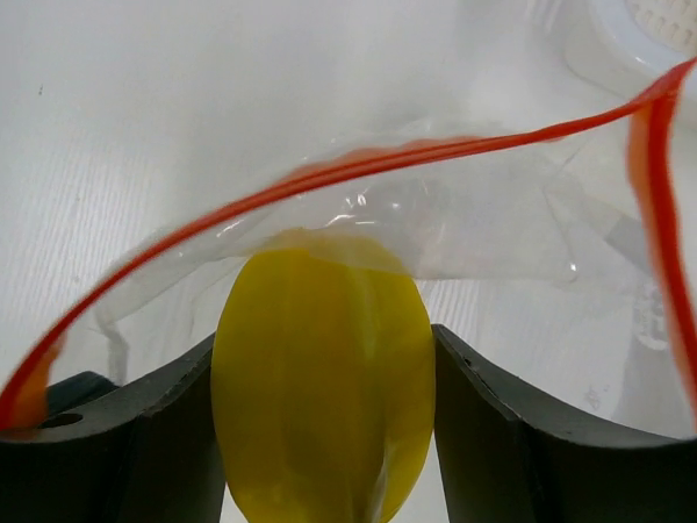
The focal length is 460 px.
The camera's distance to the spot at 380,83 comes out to 28.5 cm.
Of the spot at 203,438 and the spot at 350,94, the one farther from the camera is the spot at 350,94.
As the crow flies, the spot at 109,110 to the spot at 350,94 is 14.8 cm.
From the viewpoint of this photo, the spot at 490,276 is 29.7 cm away.
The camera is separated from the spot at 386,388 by 10.8 cm.
